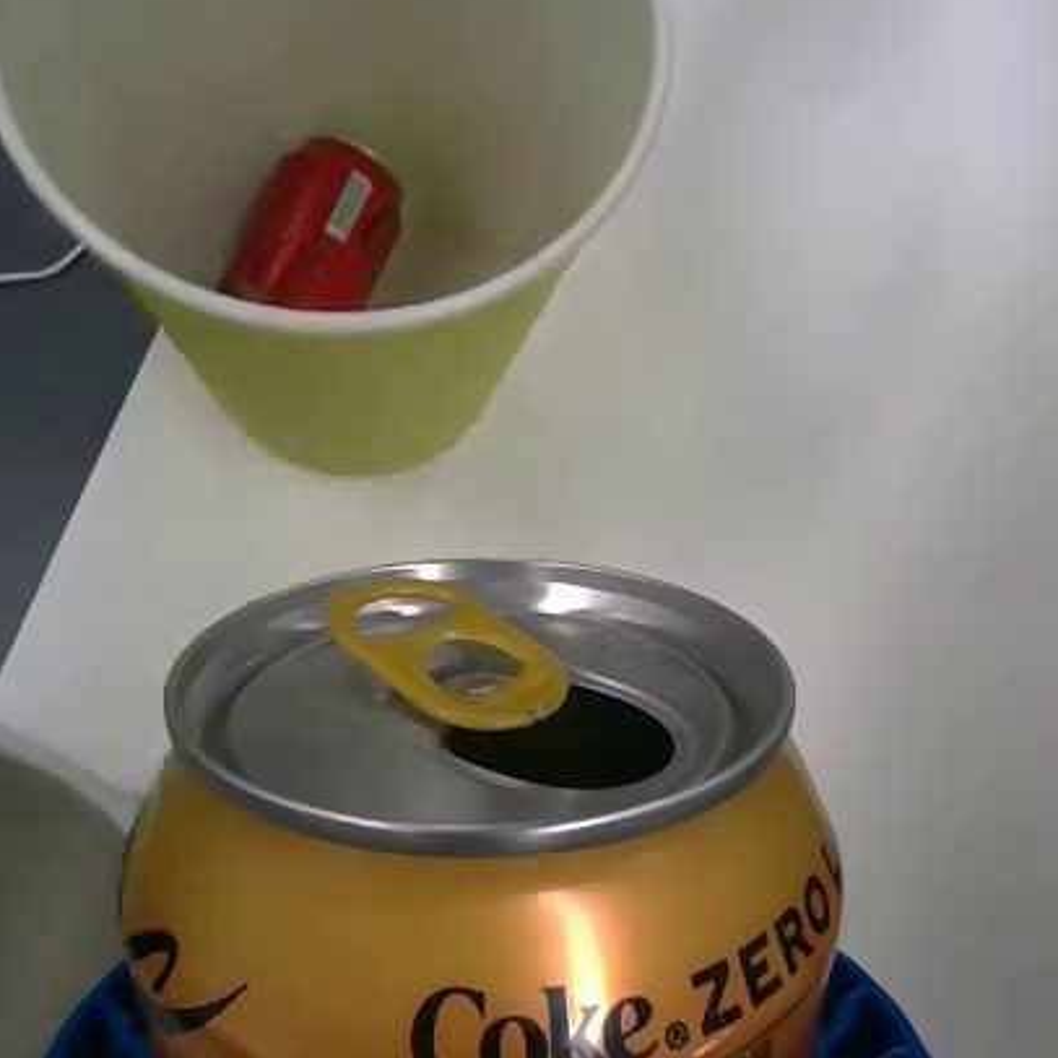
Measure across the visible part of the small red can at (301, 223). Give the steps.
Physical span ≈ 7.1 cm
Opposite edges: (253, 204), (388, 258)
Apparent span = sqrt((388 - 253)^2 + (258 - 204)^2) = 145 px
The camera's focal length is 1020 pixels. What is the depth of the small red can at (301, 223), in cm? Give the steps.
Distance from the camera = focal length * physical span / apparent span = 1020 * 7.1 / 145 = 49.9 cm
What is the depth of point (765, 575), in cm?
53.5
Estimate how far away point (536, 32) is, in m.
0.391
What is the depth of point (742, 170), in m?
0.577
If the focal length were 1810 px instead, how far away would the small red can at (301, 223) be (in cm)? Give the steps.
Distance from the camera = focal length * physical span / apparent span = 1810 * 7.1 / 145 = 88.6 cm
